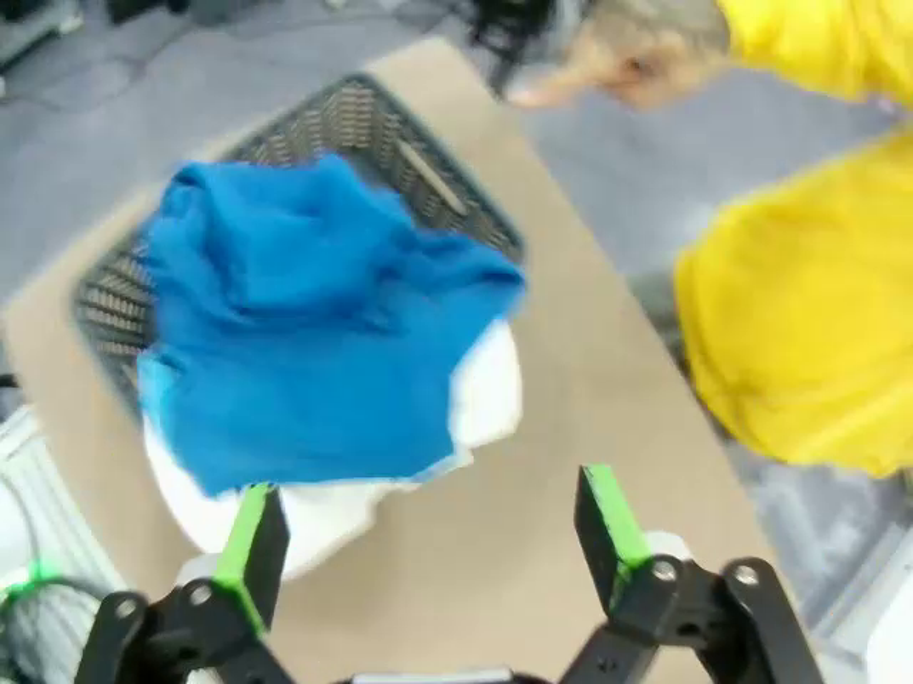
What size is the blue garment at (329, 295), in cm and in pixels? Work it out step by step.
True size ≈ 19.6 cm
Edge pixels: (322, 159), (339, 479)
Apparent size = sqrt((339 - 322)^2 + (479 - 159)^2) = 320 px
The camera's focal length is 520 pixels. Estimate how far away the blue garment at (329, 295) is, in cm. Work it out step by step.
Distance from the camera = focal length * true size / apparent size = 520 * 19.6 / 320 = 31.9 cm
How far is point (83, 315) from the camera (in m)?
0.328
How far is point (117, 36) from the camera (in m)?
1.310
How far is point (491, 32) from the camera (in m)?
1.507
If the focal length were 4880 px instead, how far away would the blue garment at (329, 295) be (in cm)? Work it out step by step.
Distance from the camera = focal length * true size / apparent size = 4880 * 19.6 / 320 = 298.9 cm
